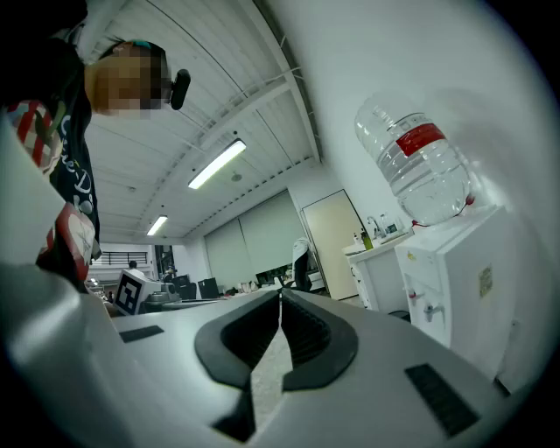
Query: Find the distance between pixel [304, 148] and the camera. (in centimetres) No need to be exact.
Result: approx. 258 cm
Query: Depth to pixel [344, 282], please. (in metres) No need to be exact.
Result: approx. 1.88 m
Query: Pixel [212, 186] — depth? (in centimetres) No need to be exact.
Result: approx. 271 cm
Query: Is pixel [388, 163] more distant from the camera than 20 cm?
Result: yes
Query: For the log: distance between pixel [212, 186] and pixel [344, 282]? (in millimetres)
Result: approx. 3183 mm
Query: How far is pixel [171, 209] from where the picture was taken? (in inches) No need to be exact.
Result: approx. 109 in
